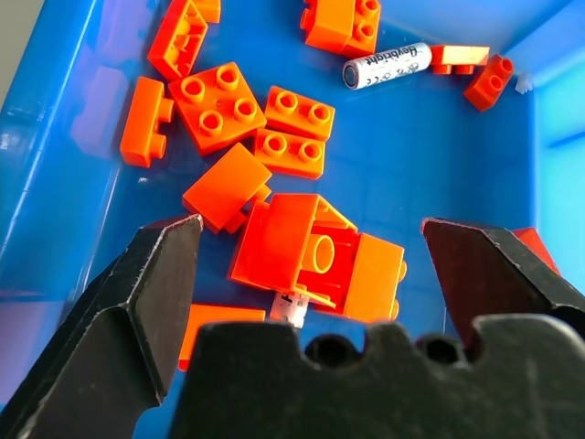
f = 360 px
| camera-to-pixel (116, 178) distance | 13.5 cm |
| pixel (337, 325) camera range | 14.7 cm |
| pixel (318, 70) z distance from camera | 17.2 cm |
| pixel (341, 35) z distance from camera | 16.4 cm |
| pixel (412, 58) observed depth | 17.4 cm |
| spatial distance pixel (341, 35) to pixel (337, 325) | 12.8 cm |
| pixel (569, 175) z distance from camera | 17.4 cm |
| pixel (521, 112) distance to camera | 19.9 cm |
